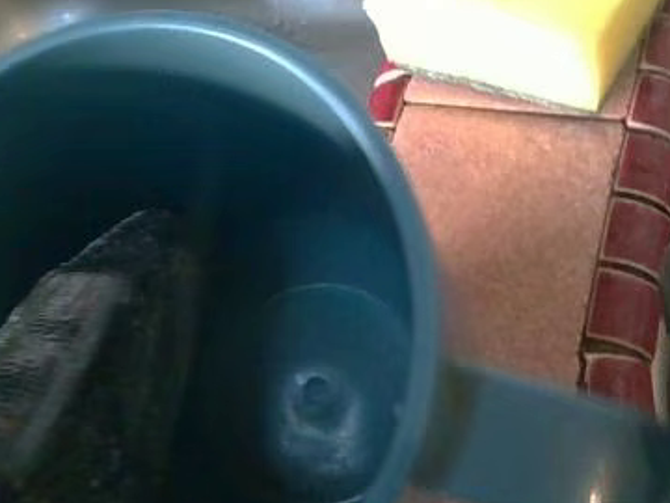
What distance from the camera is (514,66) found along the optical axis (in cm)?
19.6

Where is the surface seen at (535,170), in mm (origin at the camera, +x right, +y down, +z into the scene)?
(53, -21, 196)

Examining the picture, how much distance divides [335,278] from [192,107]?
4.6cm

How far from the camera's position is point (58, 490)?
6.3cm

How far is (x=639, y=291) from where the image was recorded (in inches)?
6.81

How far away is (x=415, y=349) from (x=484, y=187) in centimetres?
13.6

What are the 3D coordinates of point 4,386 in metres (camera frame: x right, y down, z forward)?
(-0.027, 0.011, 0.063)

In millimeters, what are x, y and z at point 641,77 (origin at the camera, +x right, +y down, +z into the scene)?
(84, -47, 198)

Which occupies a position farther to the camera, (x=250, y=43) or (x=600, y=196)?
(x=600, y=196)

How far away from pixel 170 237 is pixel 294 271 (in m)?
0.05

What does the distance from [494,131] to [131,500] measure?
158 millimetres

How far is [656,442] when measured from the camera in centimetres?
9.2

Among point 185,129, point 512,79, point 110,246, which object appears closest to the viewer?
point 110,246

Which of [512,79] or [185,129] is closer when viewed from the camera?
[185,129]

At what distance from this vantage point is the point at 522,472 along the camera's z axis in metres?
0.09

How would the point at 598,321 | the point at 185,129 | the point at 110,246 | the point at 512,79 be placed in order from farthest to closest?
the point at 512,79, the point at 598,321, the point at 185,129, the point at 110,246

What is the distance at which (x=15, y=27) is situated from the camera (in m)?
0.54

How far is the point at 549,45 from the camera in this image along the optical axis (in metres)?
0.18

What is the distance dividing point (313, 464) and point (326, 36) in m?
0.37

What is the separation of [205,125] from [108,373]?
0.05 m

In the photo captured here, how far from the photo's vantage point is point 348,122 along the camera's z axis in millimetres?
88

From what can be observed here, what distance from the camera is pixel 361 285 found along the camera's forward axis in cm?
13.7
